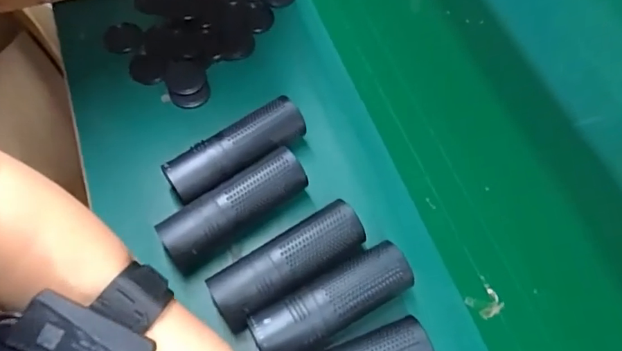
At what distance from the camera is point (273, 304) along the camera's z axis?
463 millimetres

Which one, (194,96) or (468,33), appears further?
(468,33)

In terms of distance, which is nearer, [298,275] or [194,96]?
[298,275]

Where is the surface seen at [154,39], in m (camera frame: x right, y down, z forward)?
(-0.213, -0.183, 0.656)

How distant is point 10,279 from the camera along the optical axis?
0.895 feet

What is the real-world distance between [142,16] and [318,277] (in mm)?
447

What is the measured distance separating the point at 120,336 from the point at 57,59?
3.309 ft

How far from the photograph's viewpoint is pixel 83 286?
11.26 inches

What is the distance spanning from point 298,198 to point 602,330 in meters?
0.356

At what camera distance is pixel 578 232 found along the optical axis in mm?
568

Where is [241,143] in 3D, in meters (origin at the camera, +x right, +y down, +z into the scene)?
(-0.077, -0.036, 0.538)

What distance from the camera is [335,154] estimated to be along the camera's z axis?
0.604 metres

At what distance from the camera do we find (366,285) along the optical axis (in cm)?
46.6

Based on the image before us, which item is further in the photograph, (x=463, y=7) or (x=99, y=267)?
(x=463, y=7)

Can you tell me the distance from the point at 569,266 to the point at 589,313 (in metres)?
0.055

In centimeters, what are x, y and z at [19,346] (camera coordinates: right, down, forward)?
(-14.9, 8.7, 24.8)

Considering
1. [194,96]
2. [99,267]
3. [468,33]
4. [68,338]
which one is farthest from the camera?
[468,33]

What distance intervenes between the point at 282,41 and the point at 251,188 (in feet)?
0.838

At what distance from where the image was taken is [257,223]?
534mm

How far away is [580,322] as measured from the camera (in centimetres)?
51.9

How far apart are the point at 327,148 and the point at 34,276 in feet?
1.266

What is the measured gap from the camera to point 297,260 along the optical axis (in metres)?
0.484

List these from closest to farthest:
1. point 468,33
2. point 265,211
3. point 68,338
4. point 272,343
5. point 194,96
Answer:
1. point 68,338
2. point 272,343
3. point 265,211
4. point 194,96
5. point 468,33
